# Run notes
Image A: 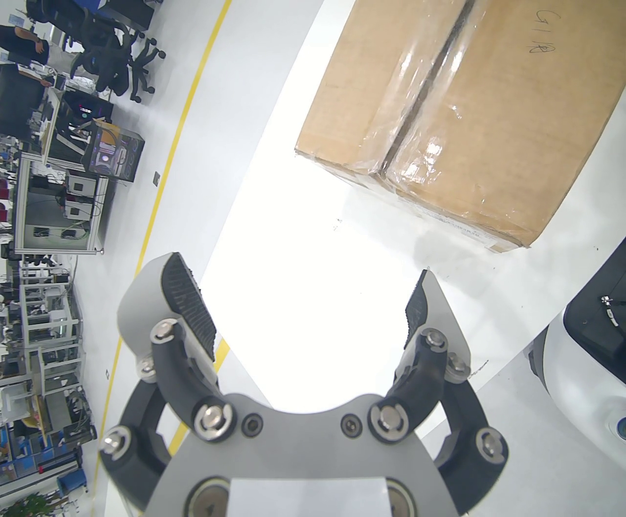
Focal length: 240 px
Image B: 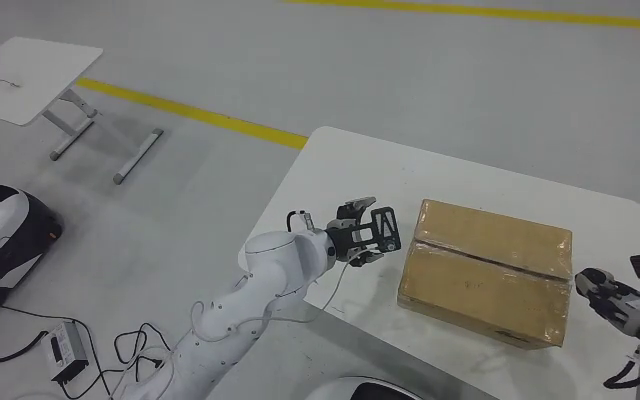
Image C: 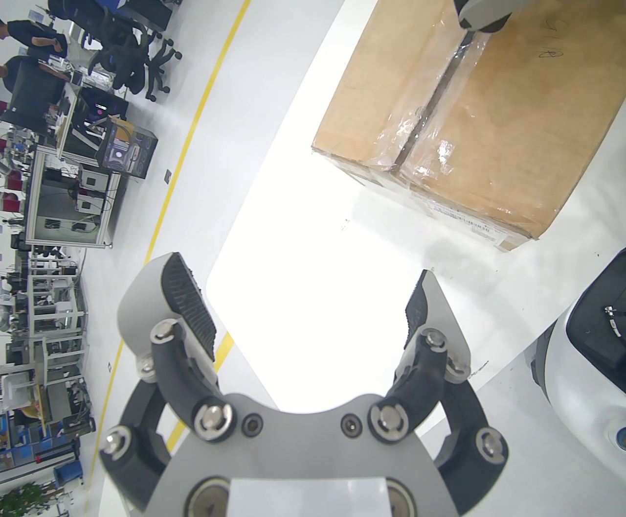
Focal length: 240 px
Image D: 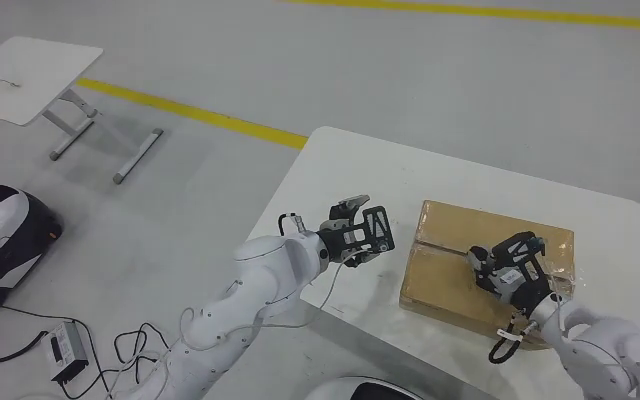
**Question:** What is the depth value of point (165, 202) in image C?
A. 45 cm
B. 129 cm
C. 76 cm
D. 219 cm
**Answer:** D.

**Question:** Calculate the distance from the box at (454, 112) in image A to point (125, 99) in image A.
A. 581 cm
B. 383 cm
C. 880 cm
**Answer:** B.

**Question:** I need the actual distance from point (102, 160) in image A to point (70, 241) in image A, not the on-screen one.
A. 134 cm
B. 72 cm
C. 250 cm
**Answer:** A.

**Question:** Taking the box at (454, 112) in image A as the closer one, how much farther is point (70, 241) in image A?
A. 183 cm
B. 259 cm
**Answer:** B.

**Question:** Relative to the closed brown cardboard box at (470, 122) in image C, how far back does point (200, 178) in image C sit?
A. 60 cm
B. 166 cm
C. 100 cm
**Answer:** B.

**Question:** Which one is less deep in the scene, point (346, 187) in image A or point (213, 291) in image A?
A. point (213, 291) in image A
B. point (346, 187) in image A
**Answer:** B.

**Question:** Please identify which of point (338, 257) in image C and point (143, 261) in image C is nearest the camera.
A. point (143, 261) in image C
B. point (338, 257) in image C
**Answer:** B.

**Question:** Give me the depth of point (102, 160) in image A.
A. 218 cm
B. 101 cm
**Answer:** A.

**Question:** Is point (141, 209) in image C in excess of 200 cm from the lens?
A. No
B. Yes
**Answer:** B.

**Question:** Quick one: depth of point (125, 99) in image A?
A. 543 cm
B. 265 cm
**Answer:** B.

